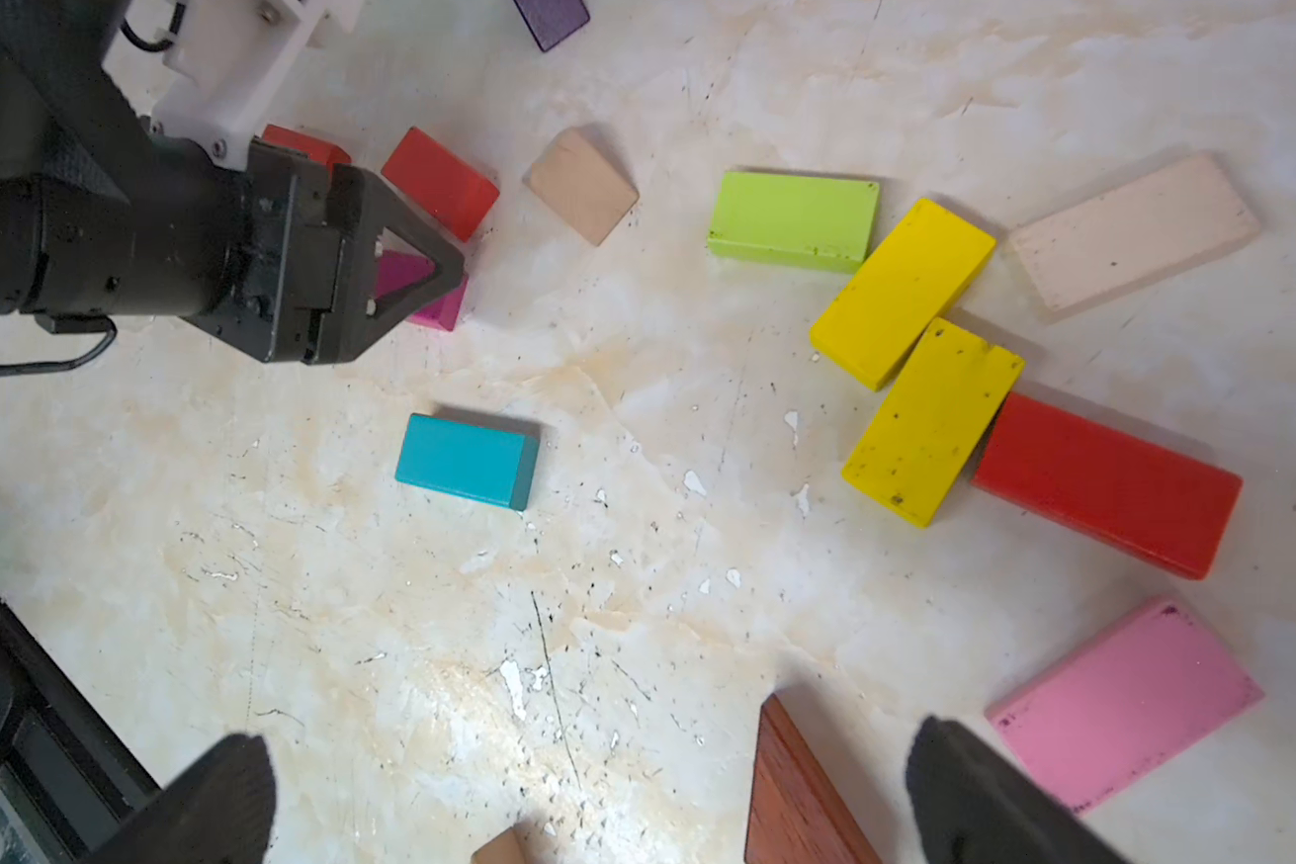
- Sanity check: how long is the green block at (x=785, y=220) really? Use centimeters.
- 5.9 cm
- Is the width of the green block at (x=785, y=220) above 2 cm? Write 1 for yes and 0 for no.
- 1
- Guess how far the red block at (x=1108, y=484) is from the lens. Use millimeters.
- 199 mm
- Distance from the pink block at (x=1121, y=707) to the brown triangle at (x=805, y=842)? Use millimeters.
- 95 mm
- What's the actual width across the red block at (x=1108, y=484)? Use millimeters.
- 31 mm
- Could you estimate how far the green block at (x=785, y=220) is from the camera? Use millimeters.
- 257 mm
